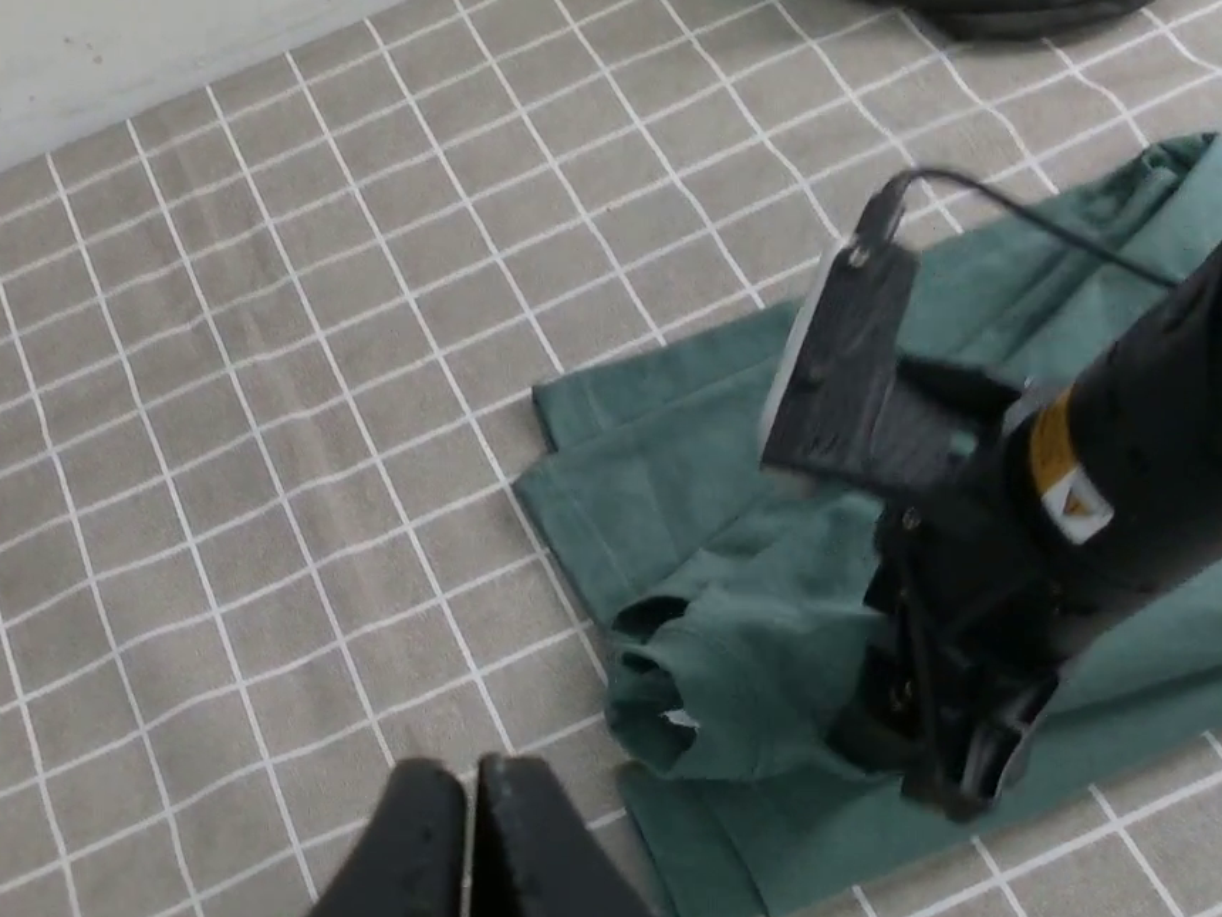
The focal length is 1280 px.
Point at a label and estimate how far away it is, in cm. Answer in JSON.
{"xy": [1074, 502], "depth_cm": 31.7}
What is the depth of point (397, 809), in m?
0.10
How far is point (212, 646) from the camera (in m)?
0.57
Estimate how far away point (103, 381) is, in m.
0.64
